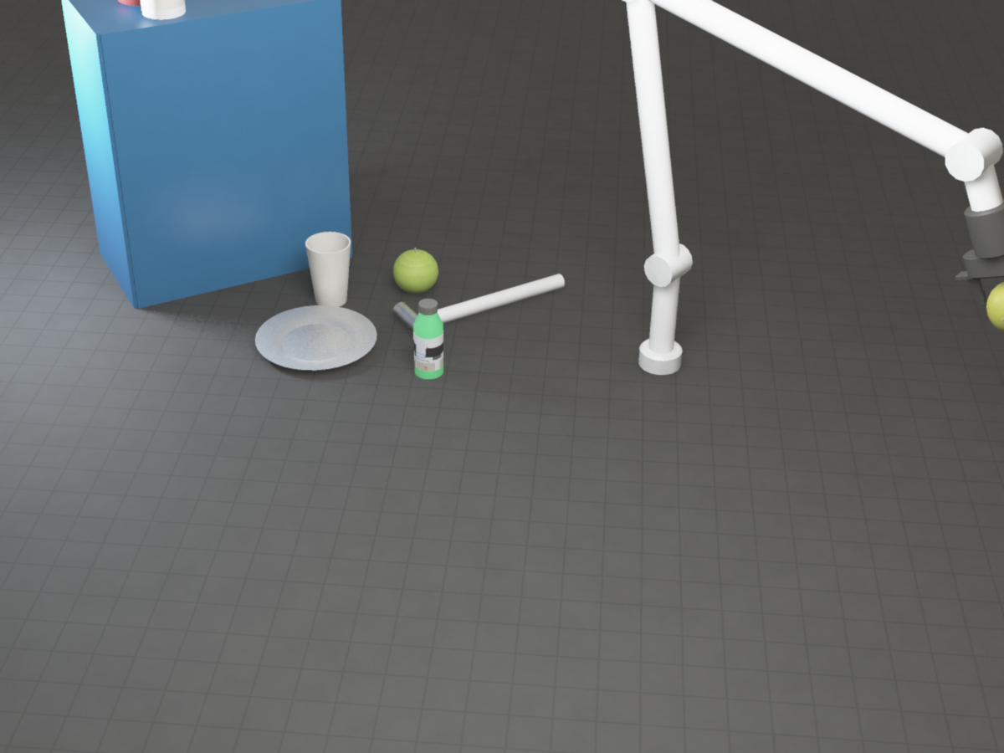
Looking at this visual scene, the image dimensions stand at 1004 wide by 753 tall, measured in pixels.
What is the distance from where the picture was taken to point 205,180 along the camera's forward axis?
252.6 centimetres

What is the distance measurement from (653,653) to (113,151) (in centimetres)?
119.9

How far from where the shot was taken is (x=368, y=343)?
97.78 inches

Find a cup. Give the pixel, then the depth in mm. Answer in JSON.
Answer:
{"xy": [329, 267], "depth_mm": 2546}

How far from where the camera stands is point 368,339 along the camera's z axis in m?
2.50

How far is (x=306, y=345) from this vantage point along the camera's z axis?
249.3 centimetres

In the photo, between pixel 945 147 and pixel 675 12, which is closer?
pixel 945 147

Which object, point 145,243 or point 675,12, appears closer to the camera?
point 675,12

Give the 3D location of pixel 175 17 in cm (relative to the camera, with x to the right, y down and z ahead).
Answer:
(-51.5, -56.5, 238.0)

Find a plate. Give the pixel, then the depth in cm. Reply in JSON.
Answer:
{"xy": [315, 337], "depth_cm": 251.3}

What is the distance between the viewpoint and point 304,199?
2635mm

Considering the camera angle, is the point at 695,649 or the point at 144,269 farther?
the point at 144,269

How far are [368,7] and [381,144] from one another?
2.663ft

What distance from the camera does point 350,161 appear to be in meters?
3.08

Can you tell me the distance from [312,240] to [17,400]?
1.826ft

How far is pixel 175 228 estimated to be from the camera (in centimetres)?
254.5

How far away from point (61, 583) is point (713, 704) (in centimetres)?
86.8

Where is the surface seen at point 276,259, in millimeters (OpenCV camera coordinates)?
(-399, -207, 2671)

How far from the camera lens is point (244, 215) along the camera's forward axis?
102.18 inches
